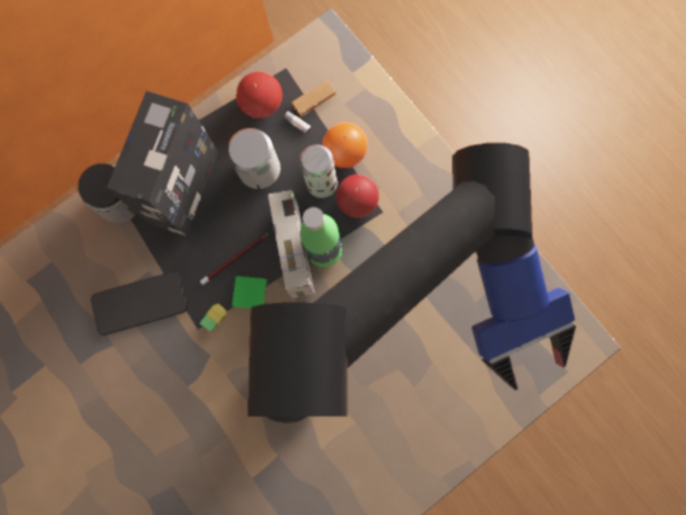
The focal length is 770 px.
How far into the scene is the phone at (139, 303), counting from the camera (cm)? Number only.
135
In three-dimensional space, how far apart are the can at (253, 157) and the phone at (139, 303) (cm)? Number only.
32
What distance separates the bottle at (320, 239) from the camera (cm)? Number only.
119
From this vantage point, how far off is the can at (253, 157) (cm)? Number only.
129
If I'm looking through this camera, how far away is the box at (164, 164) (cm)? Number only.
117
